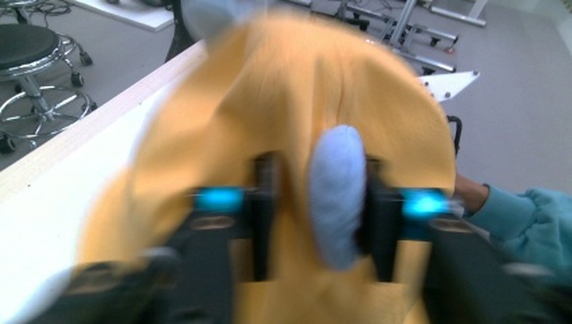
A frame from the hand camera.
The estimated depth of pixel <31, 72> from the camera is 92.9 cm.
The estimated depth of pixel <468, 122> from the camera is 174.9 cm.
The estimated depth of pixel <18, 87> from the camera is 140.7 cm.
